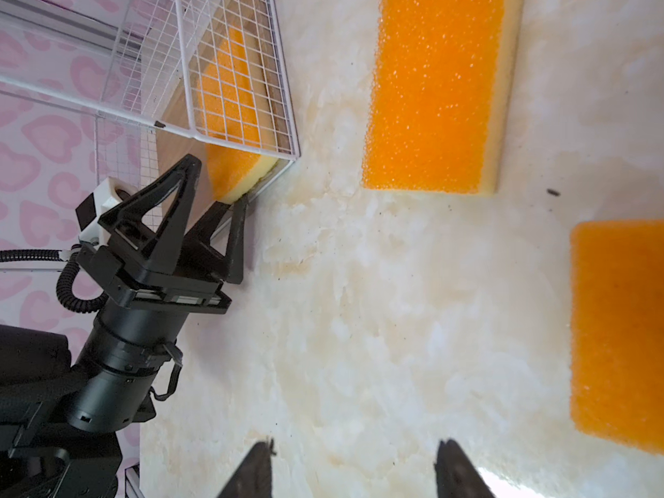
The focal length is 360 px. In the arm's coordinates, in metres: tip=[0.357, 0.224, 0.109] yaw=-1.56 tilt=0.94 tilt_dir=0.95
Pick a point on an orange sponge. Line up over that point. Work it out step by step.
Orange sponge: pixel (231, 106)
Spot straight below the gripper: (511, 381)
Offset right in the image ≈ -0.200 m
Offset up in the image ≈ 0.167 m
Image right, in the arm's axes = (cos(yaw), sin(yaw)) = (cos(-1.56), sin(-1.56)) = (0.011, -1.000)
Image up, in the arm's axes = (-sin(yaw), cos(yaw)) = (1.000, 0.011)
Move = offset right × image right + offset up × image up = -0.200 × (0.011, -1.000) + 0.167 × (1.000, 0.011) = (0.165, 0.202) m
Target = tip + move = (0.357, 0.224) + (0.165, 0.202) = (0.522, 0.426) m
Length of the move = √(0.165² + 0.202²) = 0.261 m
Lined up before moving (within 0.02 m)? 0.261 ≥ 0.02, so no
